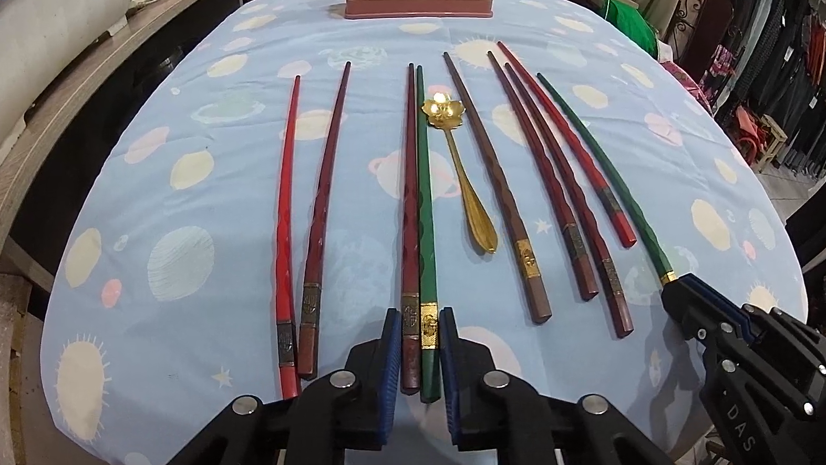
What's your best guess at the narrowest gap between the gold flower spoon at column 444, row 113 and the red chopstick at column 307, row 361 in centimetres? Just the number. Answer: 5
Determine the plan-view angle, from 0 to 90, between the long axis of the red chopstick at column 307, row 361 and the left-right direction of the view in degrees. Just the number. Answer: 90
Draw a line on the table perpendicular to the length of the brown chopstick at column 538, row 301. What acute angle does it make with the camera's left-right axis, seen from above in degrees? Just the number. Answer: 15
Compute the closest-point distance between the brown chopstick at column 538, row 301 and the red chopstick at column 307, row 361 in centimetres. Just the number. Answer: 6
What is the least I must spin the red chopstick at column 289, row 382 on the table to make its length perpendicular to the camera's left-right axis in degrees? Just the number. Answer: 12
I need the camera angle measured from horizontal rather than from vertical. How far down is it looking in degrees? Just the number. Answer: 57
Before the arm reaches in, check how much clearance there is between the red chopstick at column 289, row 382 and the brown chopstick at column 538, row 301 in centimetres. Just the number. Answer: 9
